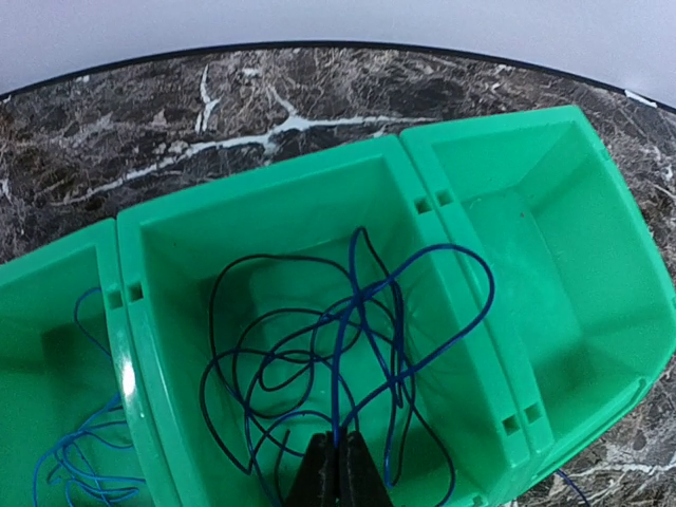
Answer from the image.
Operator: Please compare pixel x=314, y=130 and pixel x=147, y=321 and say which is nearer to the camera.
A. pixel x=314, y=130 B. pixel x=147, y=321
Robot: B
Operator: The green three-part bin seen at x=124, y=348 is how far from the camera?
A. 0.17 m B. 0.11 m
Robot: B
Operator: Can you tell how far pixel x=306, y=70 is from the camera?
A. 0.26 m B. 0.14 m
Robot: A
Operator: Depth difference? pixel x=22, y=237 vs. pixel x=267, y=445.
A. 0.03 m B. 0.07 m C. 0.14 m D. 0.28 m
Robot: A
